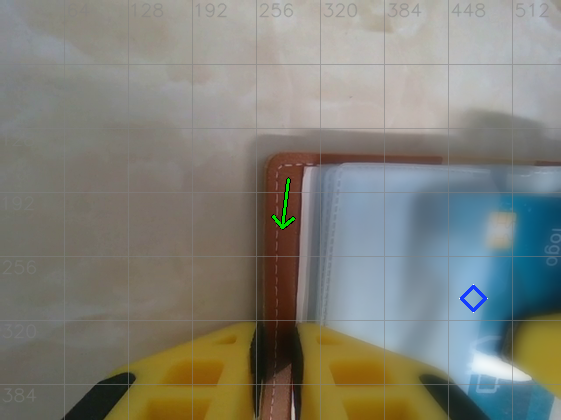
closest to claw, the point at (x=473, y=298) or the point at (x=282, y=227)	The point at (x=282, y=227).
